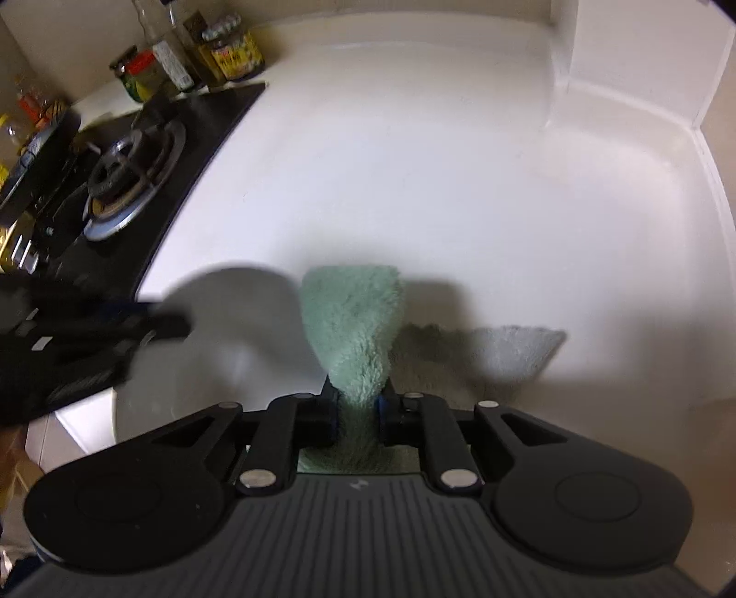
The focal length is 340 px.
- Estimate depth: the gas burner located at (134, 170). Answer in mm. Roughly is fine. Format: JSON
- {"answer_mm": 350}
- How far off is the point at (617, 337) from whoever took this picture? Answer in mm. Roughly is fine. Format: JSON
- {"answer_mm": 184}
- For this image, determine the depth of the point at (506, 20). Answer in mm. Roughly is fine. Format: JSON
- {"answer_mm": 279}
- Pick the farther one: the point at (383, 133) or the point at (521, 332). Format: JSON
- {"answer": "point at (383, 133)"}
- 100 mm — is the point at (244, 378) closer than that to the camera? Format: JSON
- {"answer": false}
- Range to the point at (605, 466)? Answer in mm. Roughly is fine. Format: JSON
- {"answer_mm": 49}
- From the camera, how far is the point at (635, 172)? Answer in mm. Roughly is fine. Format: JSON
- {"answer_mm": 222}
